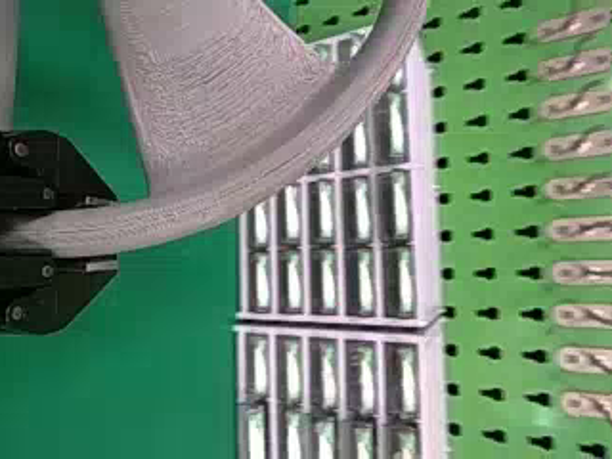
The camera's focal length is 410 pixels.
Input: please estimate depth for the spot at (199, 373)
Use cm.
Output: I'd estimate 43.4 centimeters.
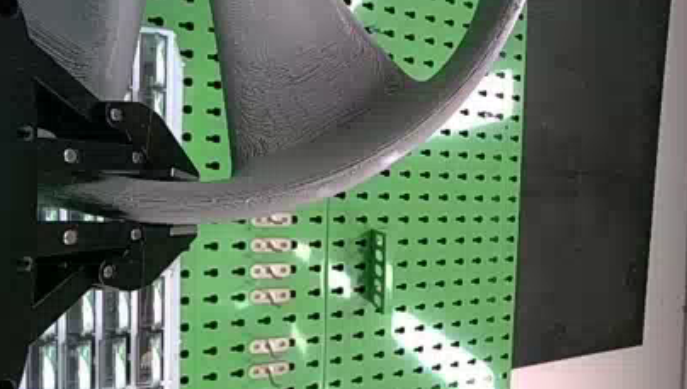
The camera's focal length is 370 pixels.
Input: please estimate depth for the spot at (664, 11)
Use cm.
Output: I'd estimate 112.7 centimeters.
